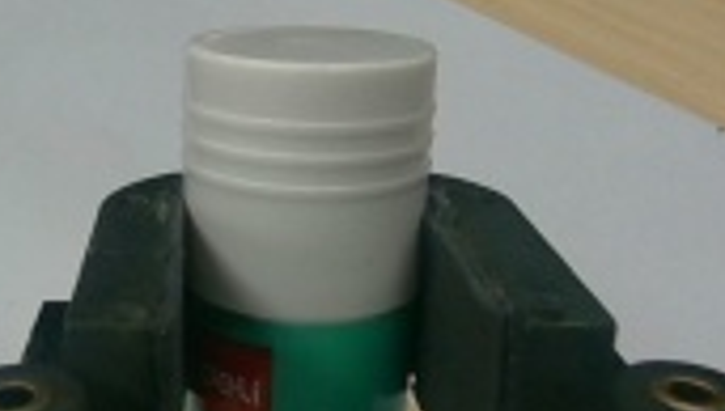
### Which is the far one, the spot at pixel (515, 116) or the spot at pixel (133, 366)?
The spot at pixel (515, 116) is farther.

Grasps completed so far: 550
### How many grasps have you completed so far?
550 grasps.

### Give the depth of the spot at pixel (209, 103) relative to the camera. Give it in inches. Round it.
I'd say 3 inches.

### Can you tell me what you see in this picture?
I see a cylindrical item with a whitish ridged top and a green lower part between two dark gripper jaws, with a pale surface and some light wood behind.

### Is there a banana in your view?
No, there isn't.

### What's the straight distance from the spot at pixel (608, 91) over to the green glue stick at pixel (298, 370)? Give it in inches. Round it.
I'd say 12 inches.

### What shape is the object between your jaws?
A cylinder.

